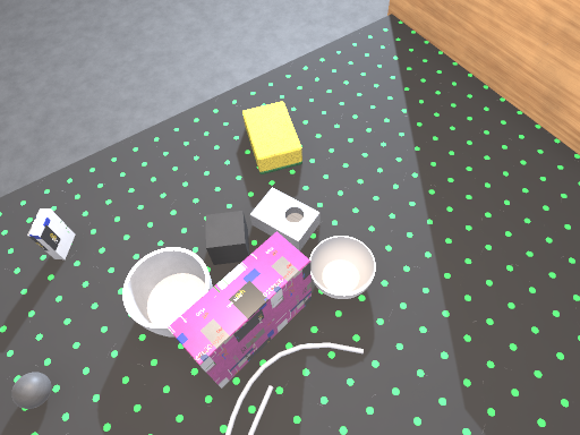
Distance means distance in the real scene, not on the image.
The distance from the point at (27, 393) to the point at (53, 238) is 198 mm.
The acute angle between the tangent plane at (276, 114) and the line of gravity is 90°.
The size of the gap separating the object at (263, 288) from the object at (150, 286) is 16 mm.
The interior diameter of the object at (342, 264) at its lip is 80 mm.
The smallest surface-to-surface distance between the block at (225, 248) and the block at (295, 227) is 9 mm.
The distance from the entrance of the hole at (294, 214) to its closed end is 16 mm.
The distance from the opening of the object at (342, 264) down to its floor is 36 mm.
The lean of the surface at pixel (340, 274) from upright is 90°.
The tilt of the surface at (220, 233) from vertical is 90°.
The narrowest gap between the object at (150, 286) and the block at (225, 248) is 17 mm.
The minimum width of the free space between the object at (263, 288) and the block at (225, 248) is 47 mm.
